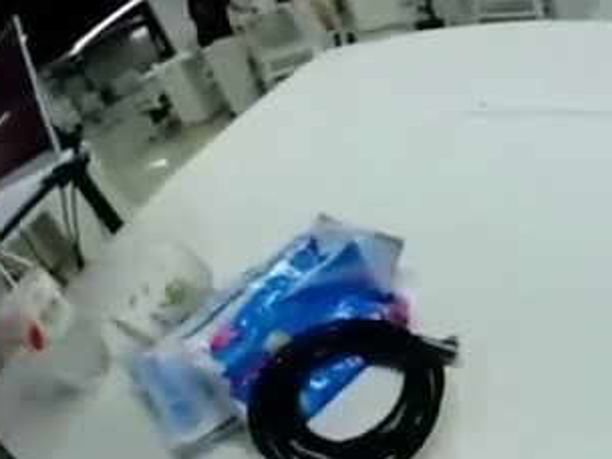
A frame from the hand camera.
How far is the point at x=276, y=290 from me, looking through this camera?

Approximately 304 millimetres.

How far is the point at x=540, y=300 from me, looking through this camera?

Approximately 249 millimetres.

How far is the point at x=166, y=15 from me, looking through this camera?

Approximately 4590 millimetres.

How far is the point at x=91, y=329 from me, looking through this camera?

Approximately 348 millimetres.

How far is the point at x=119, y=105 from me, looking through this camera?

Approximately 4641 millimetres.

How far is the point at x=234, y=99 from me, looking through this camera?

Approximately 3619 millimetres.

